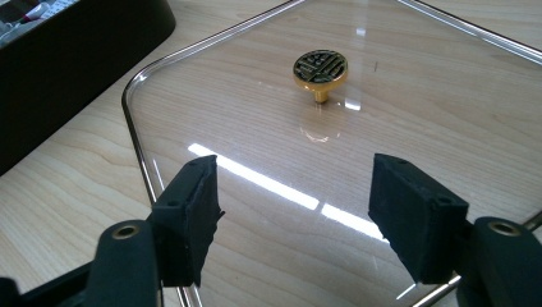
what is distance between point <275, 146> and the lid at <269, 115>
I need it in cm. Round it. The distance is about 3 centimetres.
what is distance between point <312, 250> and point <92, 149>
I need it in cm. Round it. The distance is about 17 centimetres.
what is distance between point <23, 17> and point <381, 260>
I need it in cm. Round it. The distance is about 33 centimetres.
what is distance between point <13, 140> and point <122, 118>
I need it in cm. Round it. The distance is about 7 centimetres.
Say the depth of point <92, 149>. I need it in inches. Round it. It's 8 inches away.
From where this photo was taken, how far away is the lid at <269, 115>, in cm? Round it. Estimated at 19 centimetres.
